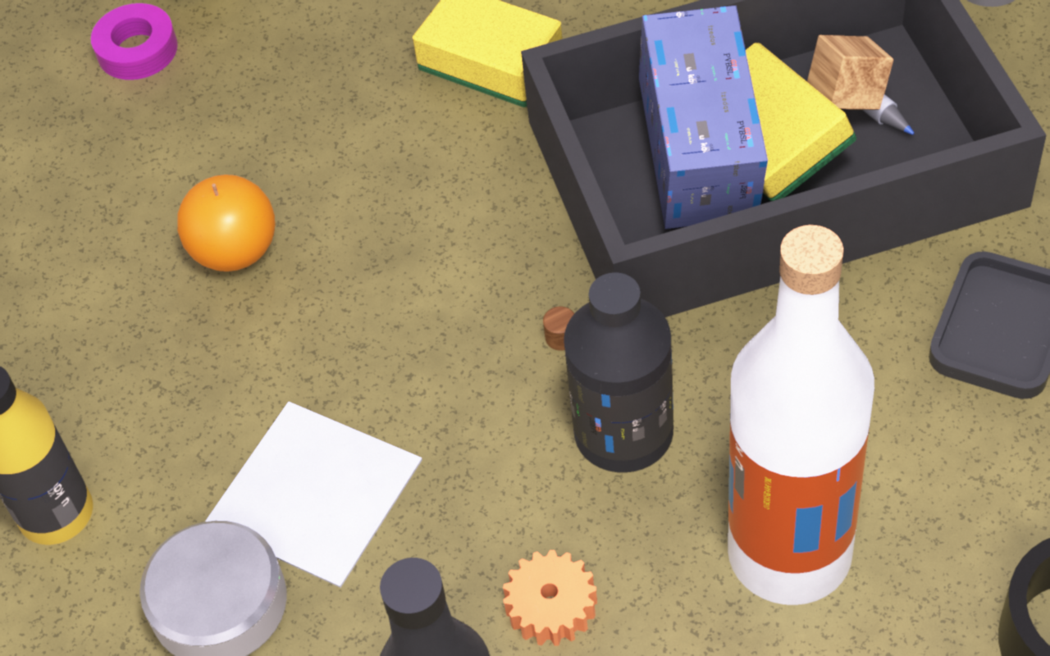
<question>Between the cube at (x=850, y=71) and the bottle at (x=798, y=433), what's the distance?</question>
<answer>0.39 m</answer>
<question>Between point (x=485, y=250) and point (x=604, y=546), what's the distance?</question>
<answer>0.25 m</answer>
<question>Between the tray at (x=996, y=326) and the cylinder at (x=556, y=326), what's the distance?</question>
<answer>0.29 m</answer>
<question>Between point (x=994, y=266) and point (x=525, y=620), what's the distance?</question>
<answer>0.41 m</answer>
<question>Between point (x=723, y=455) and point (x=342, y=563), what's the distance?</question>
<answer>0.25 m</answer>
<question>what is distance of the cube at (x=850, y=71) to the camera</question>
<answer>1.29 m</answer>
<question>So how far away from us is the cylinder at (x=556, y=326) in this picture?</question>
<answer>1.24 m</answer>
<question>How far is the tray at (x=996, y=326) from where the picture was taken?</question>
<answer>1.24 m</answer>
